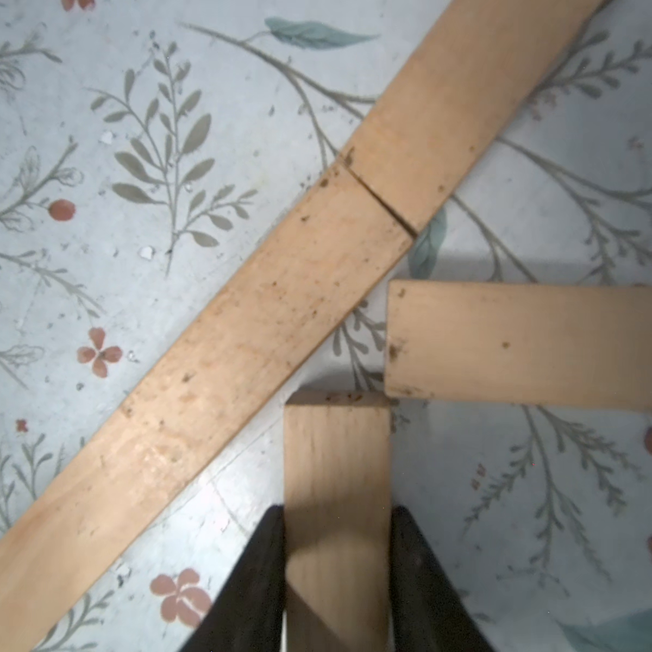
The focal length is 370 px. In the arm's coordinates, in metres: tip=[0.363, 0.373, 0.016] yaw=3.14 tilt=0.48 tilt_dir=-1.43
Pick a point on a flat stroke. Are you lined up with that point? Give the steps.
Flat stroke: at (569, 350)
Where the gripper would land: (343, 528)
Error right in the picture ≈ 0.050 m
Error up in the picture ≈ 0.044 m
Picture right, in the arm's axes = (cos(yaw), sin(yaw)) = (cos(3.14), sin(3.14)) = (-1.000, 0.002)
Picture up, in the arm's axes = (-sin(yaw), cos(yaw)) = (-0.002, -1.000)
Move = error right × picture right + error up × picture up = 0.050 × (-1.000, 0.002) + 0.044 × (-0.002, -1.000) = (-0.050, -0.044) m
Target = tip + move = (0.363, 0.373) + (-0.050, -0.044) = (0.313, 0.329) m
Length of the move = √((-0.050)² + (-0.044)²) = 0.067 m
Lined up (within 0.02 m)? 0.067 ≥ 0.02, so no
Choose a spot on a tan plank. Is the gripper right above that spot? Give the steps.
Tan plank: at (334, 452)
Where the gripper would land: (343, 528)
Error right in the picture ≈ -0.001 m
Error up in the picture ≈ 0.022 m
Picture right, in the arm's axes = (cos(yaw), sin(yaw)) = (cos(3.14), sin(3.14)) = (-1.000, 0.002)
Picture up, in the arm's axes = (-sin(yaw), cos(yaw)) = (-0.002, -1.000)
Move = error right × picture right + error up × picture up = -0.001 × (-1.000, 0.002) + 0.022 × (-0.002, -1.000) = (0.001, -0.022) m
Target = tip + move = (0.363, 0.373) + (0.001, -0.022) = (0.364, 0.351) m
Length of the move = √(0.001² + (-0.022)²) = 0.022 m
Lined up (within 0.02 m)? 0.022 ≥ 0.02, so no
